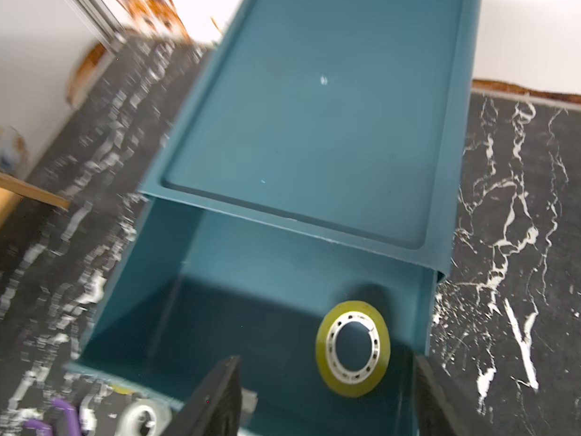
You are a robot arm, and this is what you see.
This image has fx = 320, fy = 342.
the yellow-green tape roll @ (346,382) depth along approach from fingertips (centimetres) ... 6
shift to point the jaws at the yellow-green tape roll (centimetres) ... right: 1 / down: 9
